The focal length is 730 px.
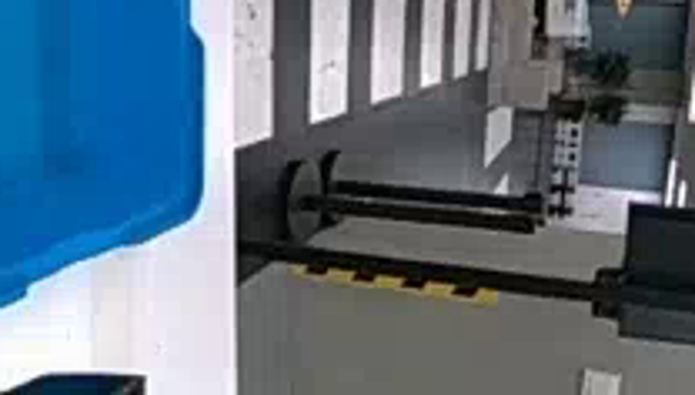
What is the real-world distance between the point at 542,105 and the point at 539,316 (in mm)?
5162

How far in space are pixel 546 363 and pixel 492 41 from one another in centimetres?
480.2

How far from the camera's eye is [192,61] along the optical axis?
47.4 centimetres

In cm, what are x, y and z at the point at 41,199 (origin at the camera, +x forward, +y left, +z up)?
(43.4, 17.6, -0.1)

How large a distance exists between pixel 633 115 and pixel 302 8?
1028.3 centimetres

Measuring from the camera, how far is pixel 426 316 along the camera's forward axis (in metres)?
2.638

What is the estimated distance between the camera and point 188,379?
656 millimetres

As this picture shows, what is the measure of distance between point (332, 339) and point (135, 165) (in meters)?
2.381

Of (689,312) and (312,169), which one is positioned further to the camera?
(312,169)

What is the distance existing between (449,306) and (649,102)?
33.679 ft

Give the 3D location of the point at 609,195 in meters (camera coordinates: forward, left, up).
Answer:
(11.690, -4.361, 0.028)

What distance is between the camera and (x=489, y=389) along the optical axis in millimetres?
2610

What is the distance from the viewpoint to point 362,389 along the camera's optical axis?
9.170ft

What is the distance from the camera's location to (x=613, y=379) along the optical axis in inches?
96.07

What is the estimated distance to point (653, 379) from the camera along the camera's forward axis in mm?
2390

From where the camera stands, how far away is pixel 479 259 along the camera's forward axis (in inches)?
107.39

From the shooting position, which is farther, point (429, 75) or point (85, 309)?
point (429, 75)

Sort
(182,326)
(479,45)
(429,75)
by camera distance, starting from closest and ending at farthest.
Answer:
(182,326)
(429,75)
(479,45)

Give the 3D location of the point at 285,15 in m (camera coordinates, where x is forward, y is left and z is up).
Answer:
(2.512, 0.209, 0.632)

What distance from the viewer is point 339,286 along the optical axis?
2.738 metres

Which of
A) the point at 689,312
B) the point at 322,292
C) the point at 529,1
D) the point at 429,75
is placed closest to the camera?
the point at 689,312

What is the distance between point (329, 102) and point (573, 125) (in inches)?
381.97

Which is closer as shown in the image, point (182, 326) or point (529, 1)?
point (182, 326)
